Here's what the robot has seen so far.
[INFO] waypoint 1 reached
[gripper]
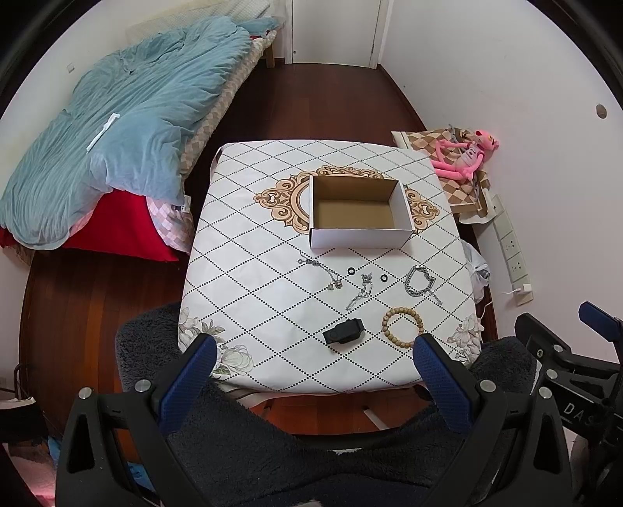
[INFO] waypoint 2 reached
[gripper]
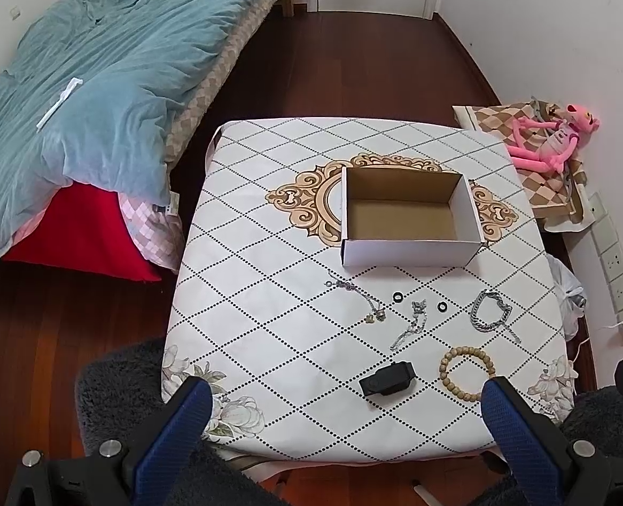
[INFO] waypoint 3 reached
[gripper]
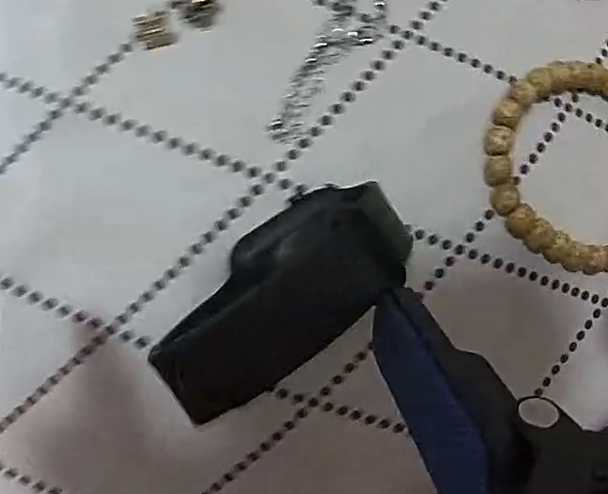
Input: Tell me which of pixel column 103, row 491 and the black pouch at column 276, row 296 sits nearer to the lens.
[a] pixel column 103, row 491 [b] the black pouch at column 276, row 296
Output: b
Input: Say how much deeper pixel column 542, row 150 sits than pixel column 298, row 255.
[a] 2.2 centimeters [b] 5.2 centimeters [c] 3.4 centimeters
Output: b
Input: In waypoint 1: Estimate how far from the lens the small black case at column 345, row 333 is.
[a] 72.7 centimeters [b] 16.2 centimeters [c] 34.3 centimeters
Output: c
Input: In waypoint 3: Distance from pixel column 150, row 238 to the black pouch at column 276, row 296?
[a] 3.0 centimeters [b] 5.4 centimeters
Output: b
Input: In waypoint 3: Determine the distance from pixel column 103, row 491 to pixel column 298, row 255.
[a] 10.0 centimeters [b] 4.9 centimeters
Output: a
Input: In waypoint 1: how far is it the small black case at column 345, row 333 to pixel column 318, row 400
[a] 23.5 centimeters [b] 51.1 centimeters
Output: b
